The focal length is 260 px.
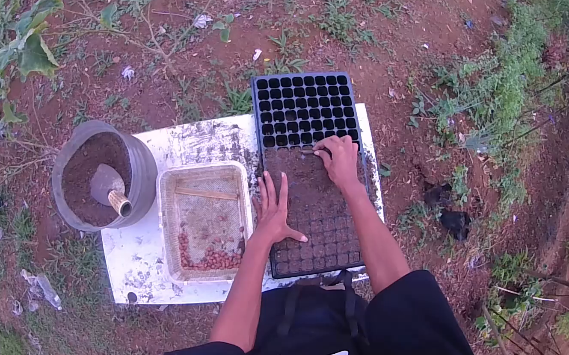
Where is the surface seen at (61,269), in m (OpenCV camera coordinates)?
(-1.565, 0.658, 1.269)

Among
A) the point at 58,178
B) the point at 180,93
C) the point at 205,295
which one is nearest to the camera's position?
the point at 58,178

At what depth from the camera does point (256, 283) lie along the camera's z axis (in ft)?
1.471

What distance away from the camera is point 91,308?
128.6cm

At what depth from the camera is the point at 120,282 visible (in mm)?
628

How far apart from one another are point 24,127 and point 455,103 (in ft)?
9.776

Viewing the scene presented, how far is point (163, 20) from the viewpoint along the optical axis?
4.758 feet

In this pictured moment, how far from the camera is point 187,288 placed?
2.121 ft

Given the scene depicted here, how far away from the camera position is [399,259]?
415 millimetres

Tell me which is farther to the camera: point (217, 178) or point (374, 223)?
point (217, 178)

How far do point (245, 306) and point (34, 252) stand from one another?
2058 millimetres

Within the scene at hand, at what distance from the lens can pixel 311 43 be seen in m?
1.468

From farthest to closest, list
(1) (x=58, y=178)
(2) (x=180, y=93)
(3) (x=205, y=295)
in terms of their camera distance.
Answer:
1. (2) (x=180, y=93)
2. (3) (x=205, y=295)
3. (1) (x=58, y=178)

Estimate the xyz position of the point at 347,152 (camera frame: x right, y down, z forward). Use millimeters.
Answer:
(147, -58, 597)

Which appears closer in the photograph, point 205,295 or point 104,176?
point 104,176

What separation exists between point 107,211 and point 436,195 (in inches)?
60.24

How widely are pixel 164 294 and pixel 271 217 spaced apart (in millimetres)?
393

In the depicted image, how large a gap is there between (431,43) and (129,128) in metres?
2.234

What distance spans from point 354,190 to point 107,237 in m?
0.689

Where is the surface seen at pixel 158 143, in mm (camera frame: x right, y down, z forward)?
(-352, -98, 672)

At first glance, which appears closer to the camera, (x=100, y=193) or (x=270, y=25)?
(x=100, y=193)

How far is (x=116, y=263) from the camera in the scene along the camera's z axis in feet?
2.070

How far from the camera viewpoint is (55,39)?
1.313 meters
